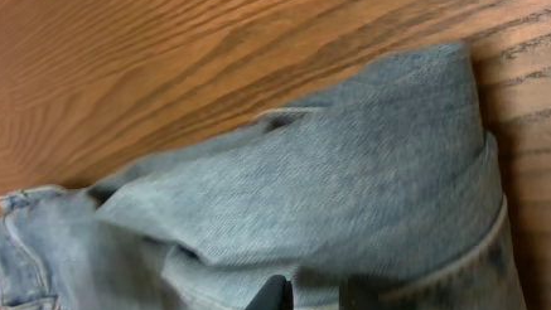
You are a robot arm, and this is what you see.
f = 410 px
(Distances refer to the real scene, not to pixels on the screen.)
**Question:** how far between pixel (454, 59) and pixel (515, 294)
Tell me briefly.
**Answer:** I get 7.0 centimetres.

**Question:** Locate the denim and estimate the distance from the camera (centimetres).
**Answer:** (330, 175), 11.4 centimetres

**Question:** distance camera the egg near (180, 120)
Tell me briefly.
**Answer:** I can't see the egg here.

